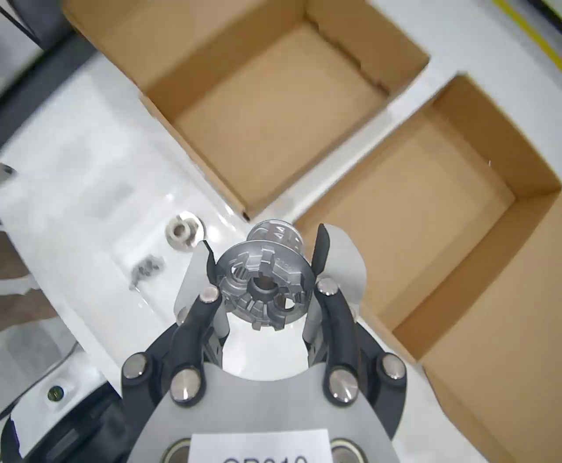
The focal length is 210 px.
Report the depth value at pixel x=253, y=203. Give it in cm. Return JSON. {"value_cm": 30.3}
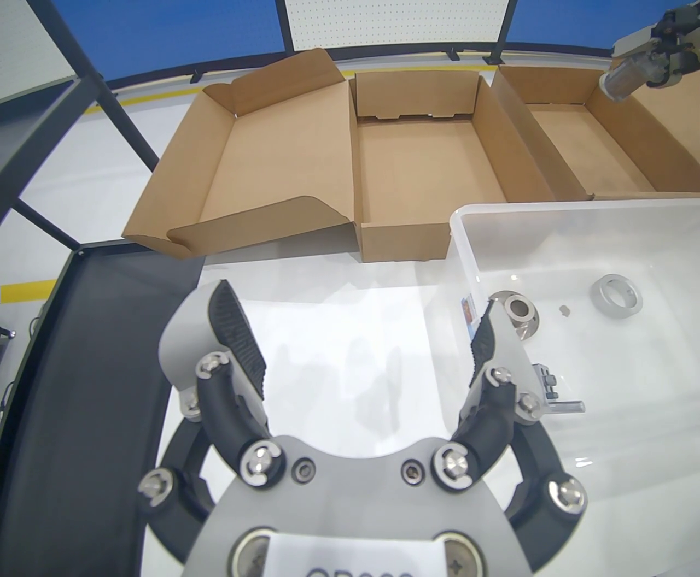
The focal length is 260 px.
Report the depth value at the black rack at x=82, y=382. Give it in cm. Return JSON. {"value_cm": 38.6}
